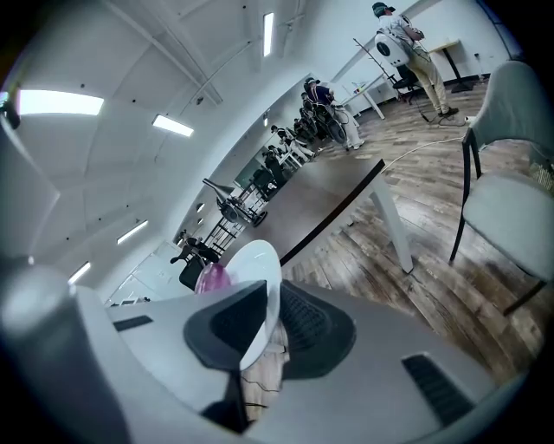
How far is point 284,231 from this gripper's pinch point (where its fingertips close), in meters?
0.409

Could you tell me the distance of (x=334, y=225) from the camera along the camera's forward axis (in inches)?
14.65

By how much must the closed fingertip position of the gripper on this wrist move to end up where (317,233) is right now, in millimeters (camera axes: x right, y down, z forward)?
(129, -11, 266)

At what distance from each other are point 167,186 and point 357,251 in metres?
5.373

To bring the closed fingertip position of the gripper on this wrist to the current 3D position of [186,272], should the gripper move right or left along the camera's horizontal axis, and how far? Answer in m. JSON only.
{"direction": "left", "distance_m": 1.184}

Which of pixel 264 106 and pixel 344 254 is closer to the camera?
pixel 344 254

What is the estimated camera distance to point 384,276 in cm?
67.7

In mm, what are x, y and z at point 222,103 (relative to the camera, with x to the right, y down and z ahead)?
(-1603, -3468, 3012)

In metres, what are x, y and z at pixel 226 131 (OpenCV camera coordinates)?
(-1.512, -2.707, 3.462)

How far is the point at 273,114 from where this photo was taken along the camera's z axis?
4361 millimetres

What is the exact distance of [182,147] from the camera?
3280mm

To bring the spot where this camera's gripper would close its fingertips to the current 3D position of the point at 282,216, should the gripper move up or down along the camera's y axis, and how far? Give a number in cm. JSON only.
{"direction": "up", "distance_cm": 6.8}

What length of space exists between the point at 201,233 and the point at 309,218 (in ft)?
19.146

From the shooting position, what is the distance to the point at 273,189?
3265mm

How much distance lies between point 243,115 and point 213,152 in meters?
1.471

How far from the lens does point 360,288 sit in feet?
2.498

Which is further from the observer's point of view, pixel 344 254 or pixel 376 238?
pixel 344 254

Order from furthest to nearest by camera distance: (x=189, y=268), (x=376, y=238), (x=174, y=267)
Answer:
1. (x=174, y=267)
2. (x=189, y=268)
3. (x=376, y=238)

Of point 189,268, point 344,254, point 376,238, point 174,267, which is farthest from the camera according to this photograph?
point 174,267

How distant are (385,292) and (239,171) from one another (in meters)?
5.471

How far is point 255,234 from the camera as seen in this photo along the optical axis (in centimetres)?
80.0

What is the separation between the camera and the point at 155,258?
386.5 cm

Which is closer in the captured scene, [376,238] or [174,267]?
[376,238]

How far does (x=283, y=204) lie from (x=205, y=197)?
4.812 metres

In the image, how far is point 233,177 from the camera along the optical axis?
16.650 ft

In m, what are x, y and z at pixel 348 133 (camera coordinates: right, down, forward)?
(1.412, -1.653, 2.087)

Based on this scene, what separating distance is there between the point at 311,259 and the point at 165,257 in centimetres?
562.8
